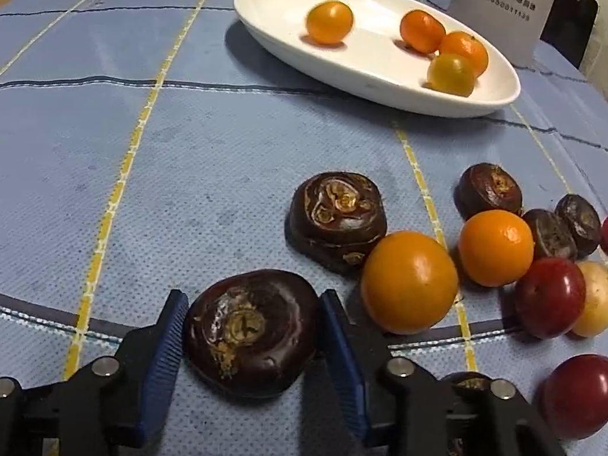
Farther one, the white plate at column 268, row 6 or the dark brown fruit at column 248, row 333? The white plate.
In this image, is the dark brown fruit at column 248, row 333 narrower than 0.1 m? Yes.
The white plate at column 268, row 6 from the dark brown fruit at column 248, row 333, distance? 28.7 cm.
